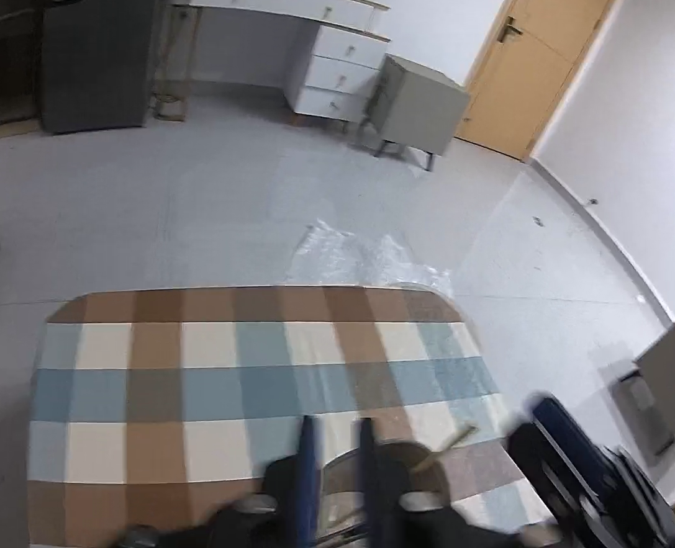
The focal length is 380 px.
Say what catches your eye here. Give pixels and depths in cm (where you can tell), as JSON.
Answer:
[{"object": "worktop", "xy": [162, 386], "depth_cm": 36.1}, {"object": "round metal cup", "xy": [354, 541]}]

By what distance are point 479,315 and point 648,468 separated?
925mm

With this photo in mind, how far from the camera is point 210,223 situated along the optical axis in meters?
1.125

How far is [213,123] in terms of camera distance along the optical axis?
1.650m

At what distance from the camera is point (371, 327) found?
510 millimetres

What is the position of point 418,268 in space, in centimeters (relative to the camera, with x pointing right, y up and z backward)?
(26.2, 2.2, -122.4)

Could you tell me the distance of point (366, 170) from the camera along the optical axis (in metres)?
1.701

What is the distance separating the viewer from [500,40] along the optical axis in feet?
6.812

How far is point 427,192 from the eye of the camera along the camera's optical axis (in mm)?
1736

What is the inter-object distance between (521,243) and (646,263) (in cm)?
126.6

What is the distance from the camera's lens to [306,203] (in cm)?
134.9

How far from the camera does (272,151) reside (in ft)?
5.170

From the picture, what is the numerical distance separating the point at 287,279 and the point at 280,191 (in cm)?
45.8

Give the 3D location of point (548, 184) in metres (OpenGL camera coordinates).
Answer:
(1.740, 0.814, -2.802)

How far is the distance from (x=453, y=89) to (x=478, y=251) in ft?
2.568

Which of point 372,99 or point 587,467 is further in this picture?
point 372,99

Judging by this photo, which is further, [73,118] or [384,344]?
[73,118]

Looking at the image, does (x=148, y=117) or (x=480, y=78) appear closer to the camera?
(x=148, y=117)
